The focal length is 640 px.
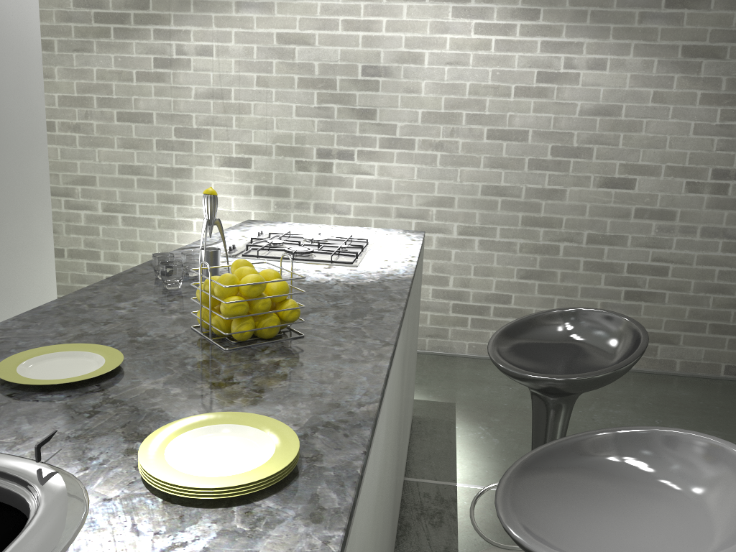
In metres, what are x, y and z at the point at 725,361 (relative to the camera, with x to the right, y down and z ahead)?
(2.29, 0.55, 4.08)

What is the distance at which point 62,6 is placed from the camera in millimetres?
4127

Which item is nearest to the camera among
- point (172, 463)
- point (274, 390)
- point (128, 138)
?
point (172, 463)

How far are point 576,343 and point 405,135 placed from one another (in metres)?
2.34

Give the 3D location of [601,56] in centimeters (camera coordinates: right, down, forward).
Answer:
(139, -130, 379)

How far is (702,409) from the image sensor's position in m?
3.61

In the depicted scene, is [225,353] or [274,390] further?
[225,353]

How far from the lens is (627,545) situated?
40.9 inches

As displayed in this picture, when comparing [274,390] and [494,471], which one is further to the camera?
[494,471]

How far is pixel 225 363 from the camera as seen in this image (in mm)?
1269

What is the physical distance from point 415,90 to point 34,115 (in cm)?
213

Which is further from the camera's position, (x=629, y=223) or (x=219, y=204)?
(x=219, y=204)

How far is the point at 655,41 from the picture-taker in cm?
373

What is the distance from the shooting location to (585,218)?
3997 mm

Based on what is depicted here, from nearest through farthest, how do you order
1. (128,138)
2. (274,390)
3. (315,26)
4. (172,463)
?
1. (172,463)
2. (274,390)
3. (315,26)
4. (128,138)

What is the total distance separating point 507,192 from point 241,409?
3.24 metres

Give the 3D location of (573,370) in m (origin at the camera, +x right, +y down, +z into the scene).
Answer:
(0.59, 0.27, 1.82)

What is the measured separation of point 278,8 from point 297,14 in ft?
0.41

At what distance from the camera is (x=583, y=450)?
1289 mm

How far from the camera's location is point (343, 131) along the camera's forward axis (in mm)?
4073

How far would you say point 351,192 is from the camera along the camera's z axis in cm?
415

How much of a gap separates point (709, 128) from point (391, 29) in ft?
6.55

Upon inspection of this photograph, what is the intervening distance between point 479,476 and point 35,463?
87.3 inches
